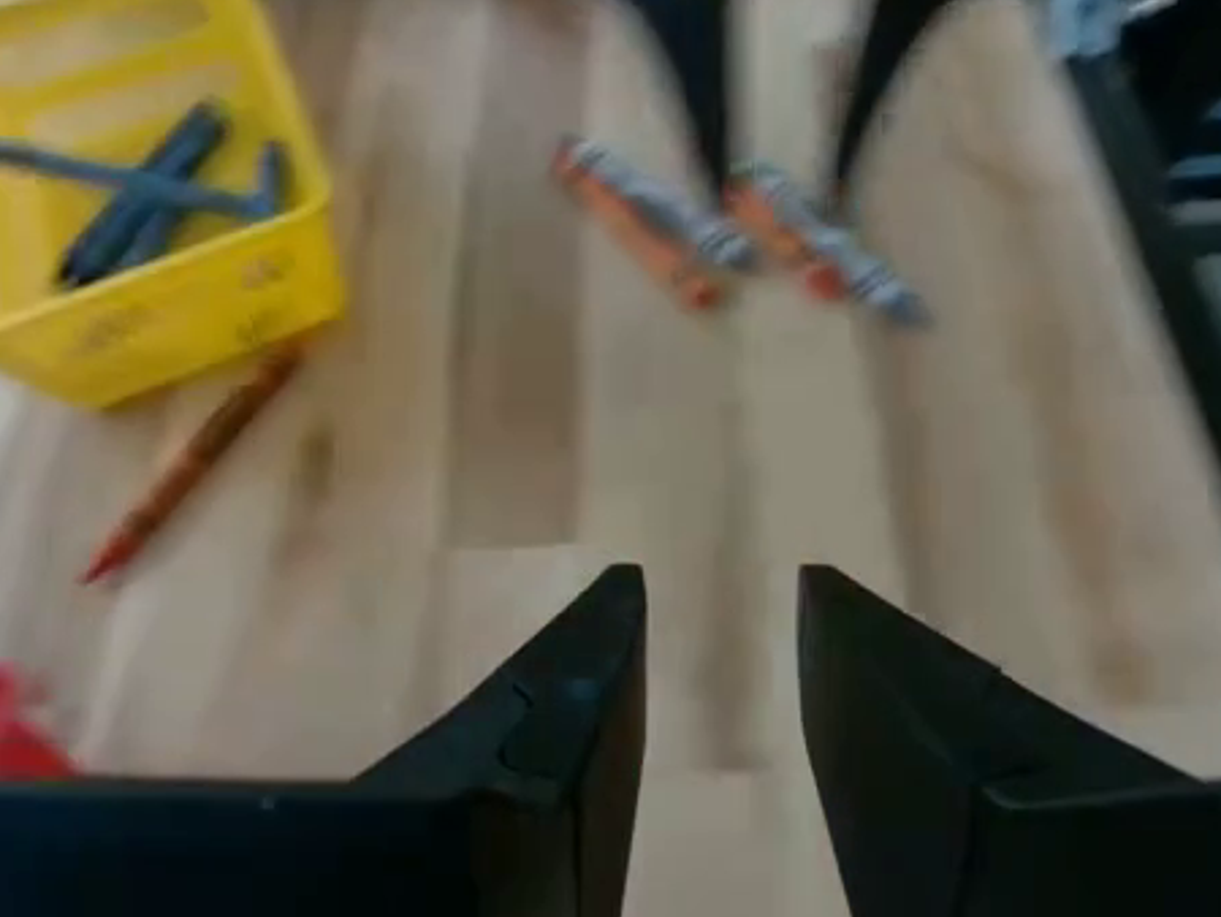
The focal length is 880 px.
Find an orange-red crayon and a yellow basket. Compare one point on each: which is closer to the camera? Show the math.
Orange-red crayon: pixel (242, 405), depth ≈ 27.4 cm
Yellow basket: pixel (66, 69), depth ≈ 31.7 cm
Comparison: 27.4 < 31.7
Closer to the camera: orange-red crayon
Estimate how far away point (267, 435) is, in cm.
27.5
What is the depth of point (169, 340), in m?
0.26
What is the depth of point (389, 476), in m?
0.27
